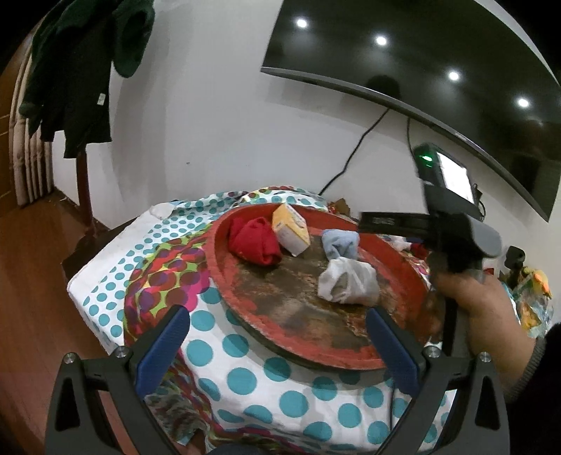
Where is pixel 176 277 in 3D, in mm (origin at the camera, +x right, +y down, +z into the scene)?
(-114, 41, 225)

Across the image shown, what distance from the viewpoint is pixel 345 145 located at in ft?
1.615

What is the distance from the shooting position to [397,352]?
0.071m

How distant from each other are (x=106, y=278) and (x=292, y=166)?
1.756 feet

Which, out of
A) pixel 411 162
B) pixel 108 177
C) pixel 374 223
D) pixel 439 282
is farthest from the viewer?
pixel 108 177

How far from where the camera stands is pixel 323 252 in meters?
0.356

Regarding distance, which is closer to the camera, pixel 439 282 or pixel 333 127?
pixel 439 282

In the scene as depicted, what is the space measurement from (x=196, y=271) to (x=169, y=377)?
0.517ft

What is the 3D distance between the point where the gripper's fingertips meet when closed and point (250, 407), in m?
0.097

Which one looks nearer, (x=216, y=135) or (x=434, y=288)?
(x=434, y=288)

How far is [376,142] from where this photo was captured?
0.463 meters

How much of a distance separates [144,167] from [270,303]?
82.7 cm

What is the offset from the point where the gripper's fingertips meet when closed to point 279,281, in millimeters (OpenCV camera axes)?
(3, 15, 137)

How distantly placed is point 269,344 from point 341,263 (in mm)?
132

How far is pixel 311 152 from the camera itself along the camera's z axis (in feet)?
1.742

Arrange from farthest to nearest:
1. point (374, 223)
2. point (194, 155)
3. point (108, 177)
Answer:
point (108, 177) > point (194, 155) > point (374, 223)

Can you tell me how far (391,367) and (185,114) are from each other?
78.8cm

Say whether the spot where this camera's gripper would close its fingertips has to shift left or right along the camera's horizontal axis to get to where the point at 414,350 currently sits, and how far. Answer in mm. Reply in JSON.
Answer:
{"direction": "right", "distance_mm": 55}

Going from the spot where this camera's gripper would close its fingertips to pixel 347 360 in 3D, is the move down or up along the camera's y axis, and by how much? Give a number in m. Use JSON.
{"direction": "down", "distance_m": 0.057}

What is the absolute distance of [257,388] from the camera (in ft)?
0.473

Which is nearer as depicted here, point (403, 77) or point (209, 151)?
point (403, 77)

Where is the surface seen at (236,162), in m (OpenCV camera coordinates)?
(-0.120, -0.236, 0.609)

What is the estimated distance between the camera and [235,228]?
303 millimetres

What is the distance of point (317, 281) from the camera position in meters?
0.285

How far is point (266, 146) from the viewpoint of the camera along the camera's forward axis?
56.1 centimetres

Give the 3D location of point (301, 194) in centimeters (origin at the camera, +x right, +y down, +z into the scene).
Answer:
(5.7, -11.1, 50.3)

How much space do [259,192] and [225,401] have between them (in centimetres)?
43.4
